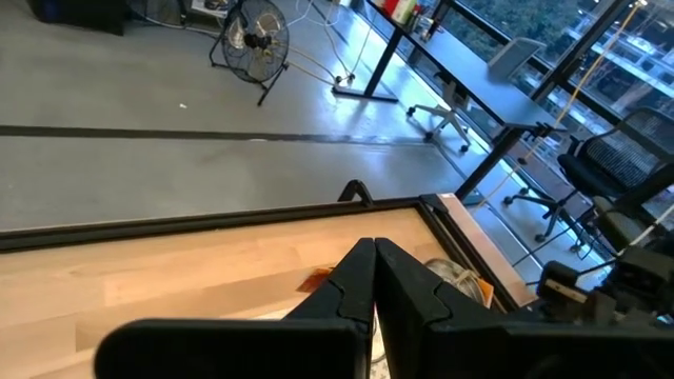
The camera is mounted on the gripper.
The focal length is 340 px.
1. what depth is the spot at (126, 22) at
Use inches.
95 in
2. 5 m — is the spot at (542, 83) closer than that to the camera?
yes
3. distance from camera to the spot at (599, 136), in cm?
265 cm
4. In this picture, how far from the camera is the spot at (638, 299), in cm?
43 cm
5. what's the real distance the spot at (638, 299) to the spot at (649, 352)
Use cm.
53 cm
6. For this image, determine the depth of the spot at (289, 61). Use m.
3.10 m
